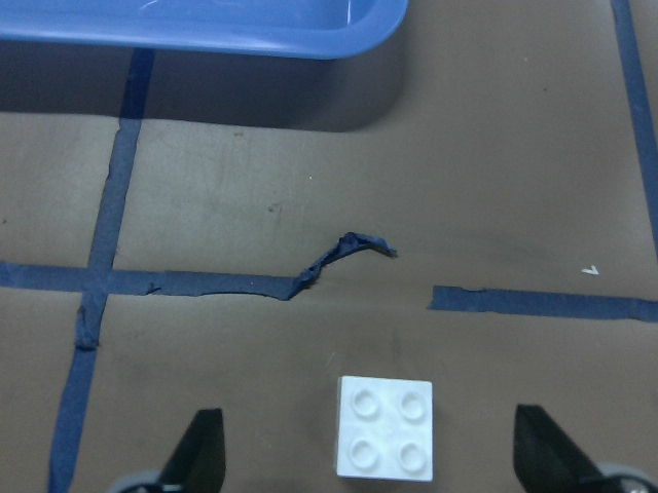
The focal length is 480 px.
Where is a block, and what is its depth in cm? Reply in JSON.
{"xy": [385, 413], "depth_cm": 16.4}
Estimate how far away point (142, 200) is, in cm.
20.3
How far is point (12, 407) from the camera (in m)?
0.175
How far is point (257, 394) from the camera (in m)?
0.181
